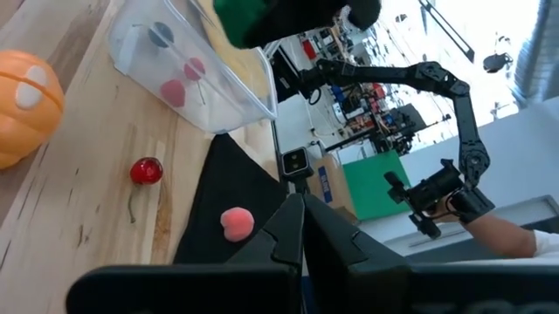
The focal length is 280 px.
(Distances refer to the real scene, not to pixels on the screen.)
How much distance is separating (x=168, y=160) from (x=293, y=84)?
650mm

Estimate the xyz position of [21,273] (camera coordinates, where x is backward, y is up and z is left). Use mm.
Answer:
(-140, -57, 130)

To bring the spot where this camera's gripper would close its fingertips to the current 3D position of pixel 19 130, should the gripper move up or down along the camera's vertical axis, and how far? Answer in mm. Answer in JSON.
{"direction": "up", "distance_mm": 34}

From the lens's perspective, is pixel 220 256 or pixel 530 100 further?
pixel 530 100

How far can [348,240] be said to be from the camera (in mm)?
68

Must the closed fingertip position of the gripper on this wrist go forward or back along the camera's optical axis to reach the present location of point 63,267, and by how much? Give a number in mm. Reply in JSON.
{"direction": "forward", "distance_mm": 47}

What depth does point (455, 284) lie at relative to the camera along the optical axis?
35mm

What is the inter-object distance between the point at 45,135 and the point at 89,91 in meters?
0.074

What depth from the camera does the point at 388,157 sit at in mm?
3080

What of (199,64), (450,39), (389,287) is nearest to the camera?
(389,287)

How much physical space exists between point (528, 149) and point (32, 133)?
10.975 ft

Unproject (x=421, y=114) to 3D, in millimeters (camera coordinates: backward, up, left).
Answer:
(-3288, 524, -1636)

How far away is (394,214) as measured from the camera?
2.935m

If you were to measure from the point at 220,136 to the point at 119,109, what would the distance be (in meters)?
0.125

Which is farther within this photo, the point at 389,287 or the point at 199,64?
the point at 199,64

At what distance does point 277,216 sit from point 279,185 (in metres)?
0.331

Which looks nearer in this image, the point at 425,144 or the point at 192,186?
the point at 192,186

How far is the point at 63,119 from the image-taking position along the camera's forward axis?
0.188 meters

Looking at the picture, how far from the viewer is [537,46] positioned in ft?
7.446

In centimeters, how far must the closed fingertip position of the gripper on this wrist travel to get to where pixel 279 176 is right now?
36.6

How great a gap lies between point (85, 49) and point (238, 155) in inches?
7.38

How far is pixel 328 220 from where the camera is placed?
0.265 feet

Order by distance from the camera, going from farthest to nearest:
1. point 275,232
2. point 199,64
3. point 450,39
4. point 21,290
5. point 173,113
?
point 450,39
point 173,113
point 199,64
point 21,290
point 275,232

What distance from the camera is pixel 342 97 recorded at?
390.9cm

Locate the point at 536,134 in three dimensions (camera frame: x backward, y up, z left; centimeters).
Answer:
(-253.0, 22.4, -231.0)

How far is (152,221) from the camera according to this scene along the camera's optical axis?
220 mm

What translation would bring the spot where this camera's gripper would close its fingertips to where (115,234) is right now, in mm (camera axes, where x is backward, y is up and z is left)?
(-80, -32, 122)
